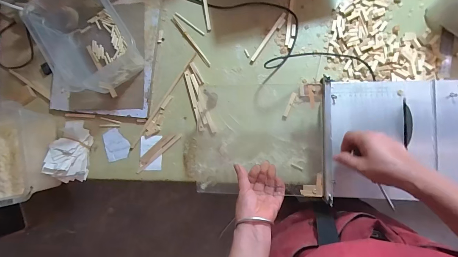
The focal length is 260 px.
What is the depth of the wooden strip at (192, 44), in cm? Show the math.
Edges: (172, 17), (210, 66)
True span ~ 16.3 cm
Span in pixels = sqrt((210 - 172)**2 + (66 - 17)**2) = 62 px
Distance = focal length * true span / span in pixels = 260 * 16.3 / 62 = 68.4 cm
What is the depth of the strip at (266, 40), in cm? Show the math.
Edges: (286, 13), (250, 64)
True span ~ 15.4 cm
Span in pixels = sqrt((286 - 250)**2 + (64 - 13)**2) = 62 px
Distance = focal length * true span / span in pixels = 260 * 15.4 / 62 = 64.6 cm
